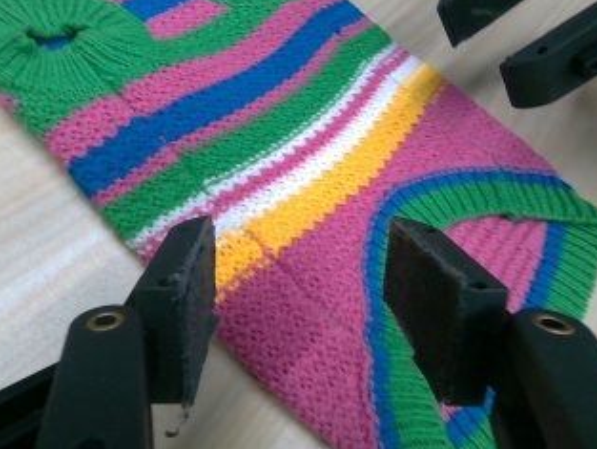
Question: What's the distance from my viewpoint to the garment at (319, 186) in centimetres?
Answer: It's 15.7 cm away.

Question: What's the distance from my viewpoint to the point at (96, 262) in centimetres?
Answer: It's 12.6 cm away.

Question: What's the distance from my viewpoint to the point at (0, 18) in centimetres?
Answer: It's 14.2 cm away.

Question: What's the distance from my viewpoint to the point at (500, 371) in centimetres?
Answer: It's 7.4 cm away.

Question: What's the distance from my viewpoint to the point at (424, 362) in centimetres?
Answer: It's 8.6 cm away.

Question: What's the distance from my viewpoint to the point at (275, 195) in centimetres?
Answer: It's 14.9 cm away.

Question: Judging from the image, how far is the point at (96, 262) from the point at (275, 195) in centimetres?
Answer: roughly 6.4 cm

